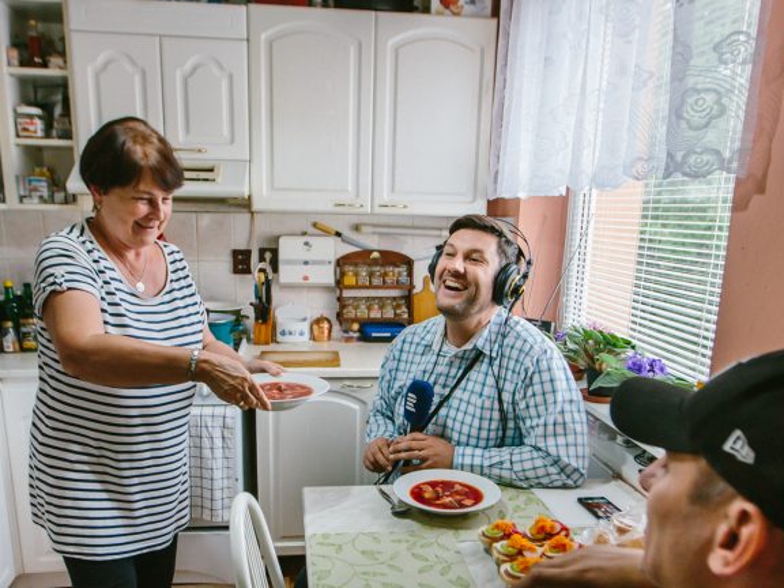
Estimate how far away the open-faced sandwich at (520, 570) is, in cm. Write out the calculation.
Edge pixels: (499, 576), (542, 559)
True size ≈ 8.0 cm
Size in the image = √((542 − 499)² + (576 − 559)²) = 46 px
Focal length ≈ 650 px
Distance from the camera = focal length × true size / size in the image = 650 × 8.0 / 46 = 113.0 cm
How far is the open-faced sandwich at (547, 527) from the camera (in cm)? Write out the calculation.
Edge pixels: (526, 536), (565, 526)
True size ≈ 8.0 cm
Size in the image = √((565 − 526)² + (536 − 526)²) = 40 px
Distance from the camera = focal length × true size / size in the image = 650 × 8.0 / 40 = 130.0 cm
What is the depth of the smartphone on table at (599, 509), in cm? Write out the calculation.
Edge pixels: (576, 498), (621, 510)
True size ≈ 10.7 cm
Size in the image = √((621 − 576)² + (510 − 498)²) = 47 px
Distance from the camera = focal length × true size / size in the image = 650 × 10.7 / 47 = 148.0 cm
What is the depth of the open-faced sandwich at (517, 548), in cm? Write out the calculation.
Edge pixels: (492, 556), (536, 544)
True size ≈ 8.3 cm
Size in the image = √((536 − 492)² + (556 − 544)²) = 46 px
Distance from the camera = focal length × true size / size in the image = 650 × 8.3 / 46 = 117.3 cm
